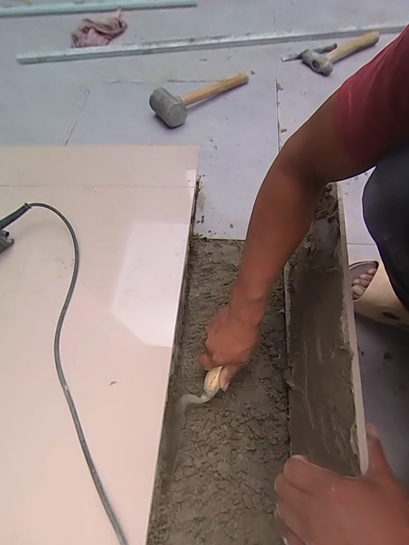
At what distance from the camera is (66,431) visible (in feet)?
1.322

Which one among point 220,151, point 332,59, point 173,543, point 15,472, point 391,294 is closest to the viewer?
point 15,472

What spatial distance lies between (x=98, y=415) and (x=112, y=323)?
133mm

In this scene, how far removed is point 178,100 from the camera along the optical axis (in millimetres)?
795

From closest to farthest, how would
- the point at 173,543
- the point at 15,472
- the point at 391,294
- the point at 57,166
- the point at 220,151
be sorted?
the point at 15,472 → the point at 173,543 → the point at 391,294 → the point at 57,166 → the point at 220,151

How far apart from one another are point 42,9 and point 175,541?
1.241 m

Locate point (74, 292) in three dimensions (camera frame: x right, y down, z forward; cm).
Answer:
(-22.0, 3.3, 49.5)

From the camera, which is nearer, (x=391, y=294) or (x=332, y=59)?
(x=391, y=294)

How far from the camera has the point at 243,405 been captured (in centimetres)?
50.0

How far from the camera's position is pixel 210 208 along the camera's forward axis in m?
0.693

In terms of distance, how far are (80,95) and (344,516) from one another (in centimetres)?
108.8

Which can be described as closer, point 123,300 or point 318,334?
point 318,334

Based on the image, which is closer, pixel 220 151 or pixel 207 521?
pixel 207 521

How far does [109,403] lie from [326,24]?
5.056ft

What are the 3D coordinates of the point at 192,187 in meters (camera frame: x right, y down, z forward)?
(-0.024, -0.172, 0.596)

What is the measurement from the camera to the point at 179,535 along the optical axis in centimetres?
42.5

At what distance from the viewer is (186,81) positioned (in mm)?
893

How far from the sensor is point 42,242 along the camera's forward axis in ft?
1.812

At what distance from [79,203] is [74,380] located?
0.340m

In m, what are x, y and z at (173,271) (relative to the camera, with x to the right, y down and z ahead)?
(-0.055, -0.001, 0.517)

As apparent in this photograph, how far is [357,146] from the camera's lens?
0.309 meters

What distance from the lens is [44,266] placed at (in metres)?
0.526

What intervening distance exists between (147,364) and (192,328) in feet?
0.436
